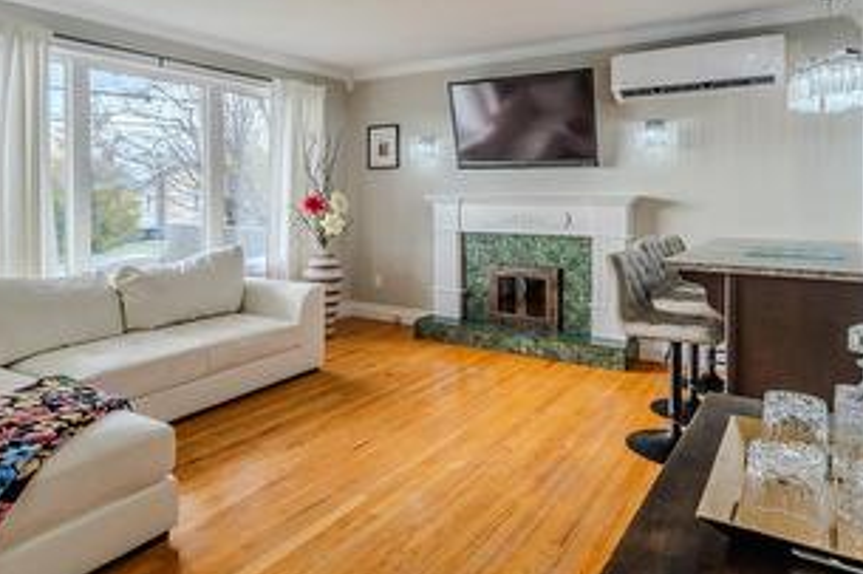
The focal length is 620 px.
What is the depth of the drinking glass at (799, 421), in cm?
105.3
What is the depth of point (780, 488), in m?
0.90
